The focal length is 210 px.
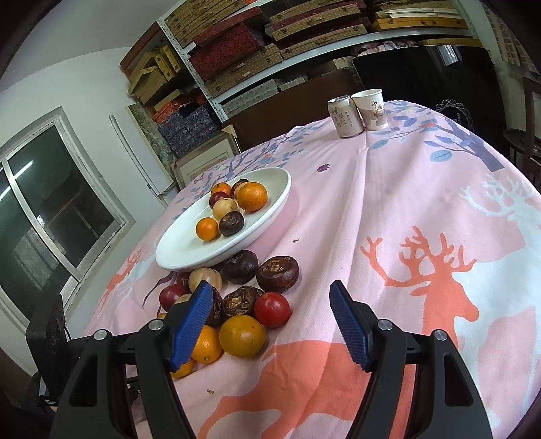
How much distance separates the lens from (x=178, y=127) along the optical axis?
4.645 feet

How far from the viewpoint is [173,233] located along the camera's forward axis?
1.224 feet

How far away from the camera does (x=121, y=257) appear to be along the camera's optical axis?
1.137 meters

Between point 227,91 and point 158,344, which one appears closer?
point 158,344

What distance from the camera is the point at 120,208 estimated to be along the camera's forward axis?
3.977 feet

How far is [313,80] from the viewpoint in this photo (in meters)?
0.935

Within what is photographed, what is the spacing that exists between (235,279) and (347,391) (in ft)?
0.532

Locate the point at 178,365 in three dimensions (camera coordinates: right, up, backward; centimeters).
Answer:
(-3.6, -5.2, -6.2)

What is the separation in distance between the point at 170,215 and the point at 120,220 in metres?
1.034

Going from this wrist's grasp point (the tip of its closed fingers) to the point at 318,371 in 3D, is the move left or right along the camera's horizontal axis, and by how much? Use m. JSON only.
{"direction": "right", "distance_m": 0.031}

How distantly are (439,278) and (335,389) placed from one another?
0.360 ft

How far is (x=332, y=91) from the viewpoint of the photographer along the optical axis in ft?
3.079

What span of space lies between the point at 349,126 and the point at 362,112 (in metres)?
0.045

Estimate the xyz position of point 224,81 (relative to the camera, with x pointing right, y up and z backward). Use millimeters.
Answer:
(-302, 940, -1043)

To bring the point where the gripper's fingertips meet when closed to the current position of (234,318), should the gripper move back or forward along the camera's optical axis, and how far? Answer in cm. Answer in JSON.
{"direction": "forward", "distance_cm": 2.6}

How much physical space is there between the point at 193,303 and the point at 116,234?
1509 millimetres

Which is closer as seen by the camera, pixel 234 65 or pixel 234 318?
pixel 234 318

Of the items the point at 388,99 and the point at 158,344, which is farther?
the point at 388,99

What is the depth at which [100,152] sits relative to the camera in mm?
1030

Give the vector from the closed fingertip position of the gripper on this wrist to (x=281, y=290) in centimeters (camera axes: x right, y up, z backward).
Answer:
(0.8, -1.9, -5.6)

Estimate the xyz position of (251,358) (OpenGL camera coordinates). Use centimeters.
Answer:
(-1.7, -10.4, -14.5)

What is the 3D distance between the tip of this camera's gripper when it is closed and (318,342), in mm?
54

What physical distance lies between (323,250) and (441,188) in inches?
6.09

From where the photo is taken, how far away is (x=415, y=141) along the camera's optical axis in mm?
249

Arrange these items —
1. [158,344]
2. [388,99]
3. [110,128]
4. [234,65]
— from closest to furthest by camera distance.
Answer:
[158,344]
[388,99]
[234,65]
[110,128]

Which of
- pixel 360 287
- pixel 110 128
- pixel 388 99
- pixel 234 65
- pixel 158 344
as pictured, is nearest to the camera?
pixel 158 344

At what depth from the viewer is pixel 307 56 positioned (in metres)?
0.861
